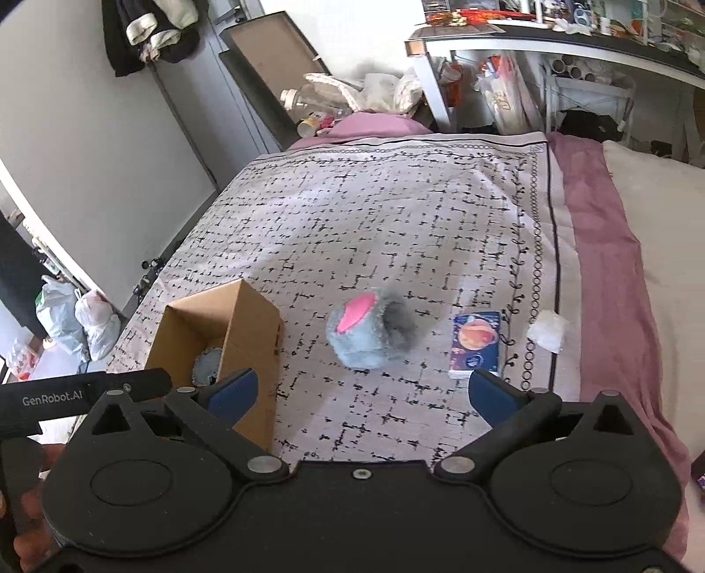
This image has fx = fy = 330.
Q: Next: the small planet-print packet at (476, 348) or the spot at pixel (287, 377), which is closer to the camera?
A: small planet-print packet at (476, 348)
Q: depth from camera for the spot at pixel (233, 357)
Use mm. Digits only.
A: 308
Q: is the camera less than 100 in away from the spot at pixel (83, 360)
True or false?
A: True.
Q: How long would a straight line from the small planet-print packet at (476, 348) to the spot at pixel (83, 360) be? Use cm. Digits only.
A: 179.6
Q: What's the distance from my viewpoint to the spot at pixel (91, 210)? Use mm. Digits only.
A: 1076
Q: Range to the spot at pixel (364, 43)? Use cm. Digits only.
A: 91.3
